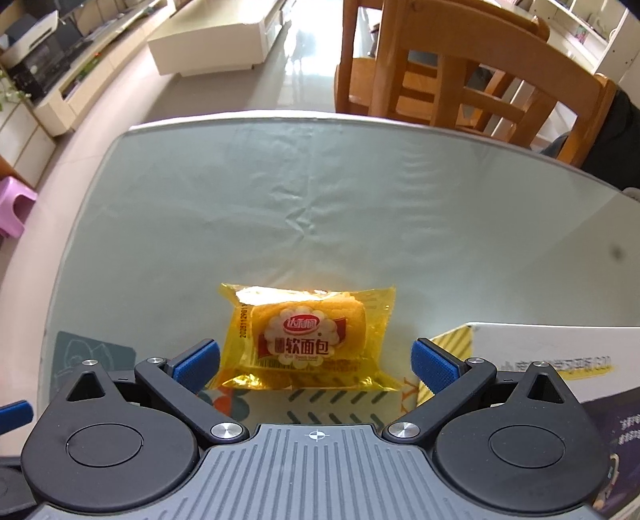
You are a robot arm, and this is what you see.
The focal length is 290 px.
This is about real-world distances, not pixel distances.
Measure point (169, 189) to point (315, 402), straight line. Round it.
22 cm
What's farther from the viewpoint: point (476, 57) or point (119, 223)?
Point (476, 57)
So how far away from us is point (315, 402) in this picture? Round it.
18 cm
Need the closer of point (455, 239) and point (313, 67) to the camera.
Point (455, 239)
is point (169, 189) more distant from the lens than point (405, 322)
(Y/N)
Y
